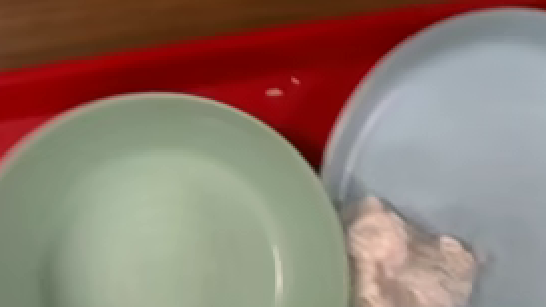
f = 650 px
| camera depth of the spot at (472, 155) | 26.8 cm |
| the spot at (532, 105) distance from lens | 27.4 cm |
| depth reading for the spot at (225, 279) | 25.0 cm |
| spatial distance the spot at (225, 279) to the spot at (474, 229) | 10.3 cm |
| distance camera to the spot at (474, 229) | 26.4 cm |
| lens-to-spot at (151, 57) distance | 24.8 cm |
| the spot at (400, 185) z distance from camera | 26.2 cm |
